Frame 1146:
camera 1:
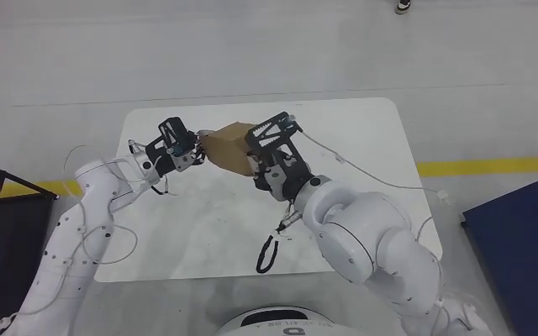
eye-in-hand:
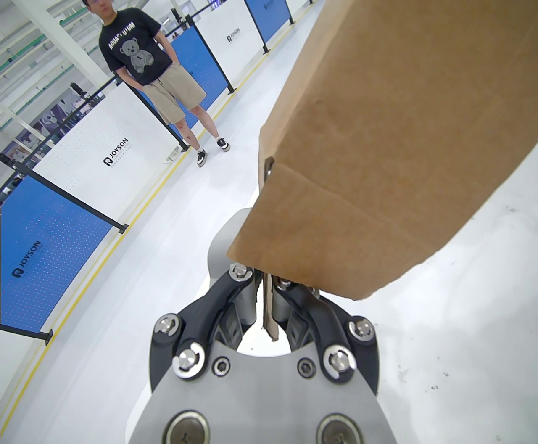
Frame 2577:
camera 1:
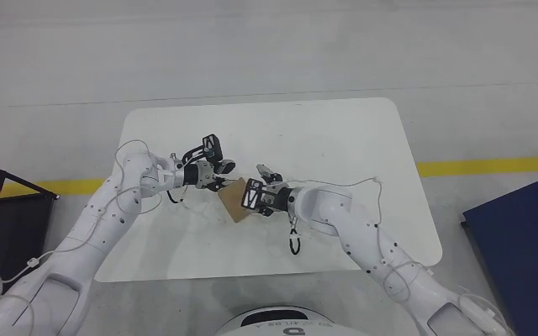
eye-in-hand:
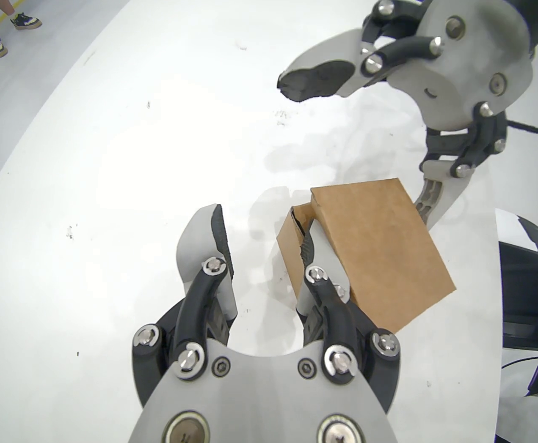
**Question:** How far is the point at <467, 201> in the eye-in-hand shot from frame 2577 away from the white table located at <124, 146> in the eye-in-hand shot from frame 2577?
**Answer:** around 0.41 m

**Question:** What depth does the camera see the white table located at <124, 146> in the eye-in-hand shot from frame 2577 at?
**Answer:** around 0.22 m

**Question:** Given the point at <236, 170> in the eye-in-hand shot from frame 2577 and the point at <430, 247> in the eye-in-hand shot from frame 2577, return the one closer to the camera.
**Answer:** the point at <430, 247> in the eye-in-hand shot from frame 2577

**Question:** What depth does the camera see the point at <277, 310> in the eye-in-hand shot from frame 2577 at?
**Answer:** around 0.19 m

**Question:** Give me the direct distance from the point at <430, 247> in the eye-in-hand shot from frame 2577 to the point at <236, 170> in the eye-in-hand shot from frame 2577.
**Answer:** around 0.19 m

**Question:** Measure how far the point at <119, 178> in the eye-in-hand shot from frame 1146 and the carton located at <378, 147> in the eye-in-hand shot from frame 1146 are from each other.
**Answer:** around 2.88 m

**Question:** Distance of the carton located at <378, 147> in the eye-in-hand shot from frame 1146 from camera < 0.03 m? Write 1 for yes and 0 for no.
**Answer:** 0

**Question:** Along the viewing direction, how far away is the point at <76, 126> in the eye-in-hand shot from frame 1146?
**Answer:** around 1.92 m

